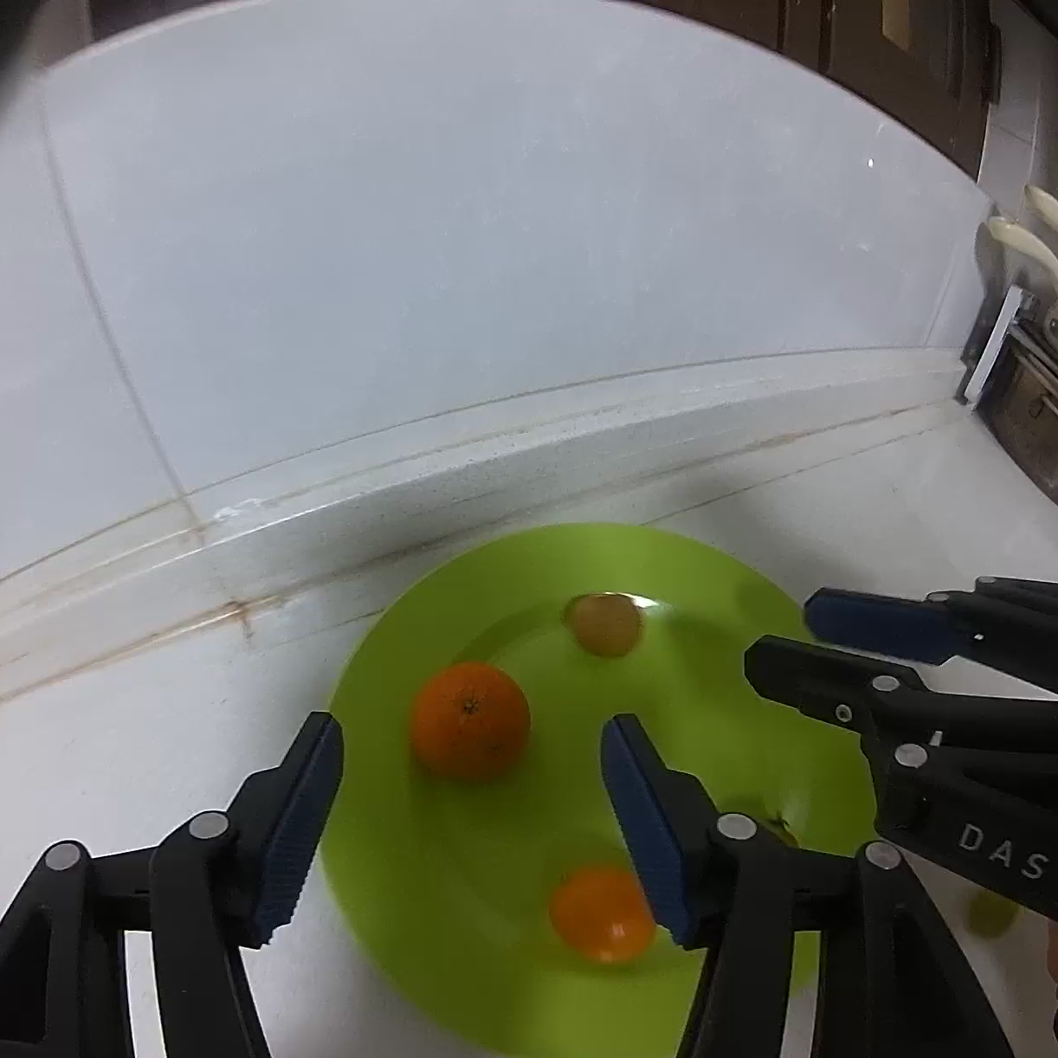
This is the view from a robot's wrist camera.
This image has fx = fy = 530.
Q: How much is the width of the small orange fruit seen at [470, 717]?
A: 4.0 cm
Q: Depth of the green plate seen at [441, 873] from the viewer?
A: 16.0 cm
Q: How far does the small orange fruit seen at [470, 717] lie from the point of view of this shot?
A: 16.7 cm
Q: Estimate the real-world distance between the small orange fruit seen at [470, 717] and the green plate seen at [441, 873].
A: 5.5 cm
